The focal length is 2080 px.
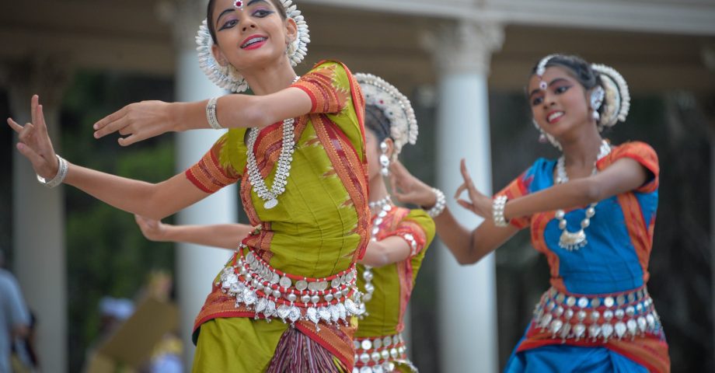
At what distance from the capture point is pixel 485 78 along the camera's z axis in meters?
20.2

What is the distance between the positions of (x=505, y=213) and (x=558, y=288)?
2.18 feet

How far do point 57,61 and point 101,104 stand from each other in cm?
1655

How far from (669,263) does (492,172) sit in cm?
429

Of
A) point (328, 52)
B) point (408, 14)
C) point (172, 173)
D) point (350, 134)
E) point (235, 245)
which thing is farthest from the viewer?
point (172, 173)

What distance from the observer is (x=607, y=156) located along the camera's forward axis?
787 cm

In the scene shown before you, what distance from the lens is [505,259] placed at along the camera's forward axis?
123 ft

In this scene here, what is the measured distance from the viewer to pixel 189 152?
15883 mm

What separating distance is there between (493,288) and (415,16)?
2.77 meters

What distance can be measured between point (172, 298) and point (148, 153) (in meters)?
2.55

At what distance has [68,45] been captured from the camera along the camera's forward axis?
21937 mm

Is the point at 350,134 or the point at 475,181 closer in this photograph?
the point at 350,134

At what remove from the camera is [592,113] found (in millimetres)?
8141

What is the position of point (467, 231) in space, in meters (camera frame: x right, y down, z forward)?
(0.45, 0.19, 8.52)

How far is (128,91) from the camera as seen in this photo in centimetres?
3919

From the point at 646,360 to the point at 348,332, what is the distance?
2.29 meters

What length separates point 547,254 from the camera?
805 centimetres

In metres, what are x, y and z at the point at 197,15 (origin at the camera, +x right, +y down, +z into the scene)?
(-1.25, -1.32, 16.16)

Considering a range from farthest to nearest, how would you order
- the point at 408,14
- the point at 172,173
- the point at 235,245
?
the point at 172,173
the point at 408,14
the point at 235,245

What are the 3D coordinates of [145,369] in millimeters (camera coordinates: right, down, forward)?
(-2103, 1817, 20656)

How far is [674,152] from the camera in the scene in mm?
36594

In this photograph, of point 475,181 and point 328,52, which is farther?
point 328,52

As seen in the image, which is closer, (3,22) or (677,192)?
(3,22)
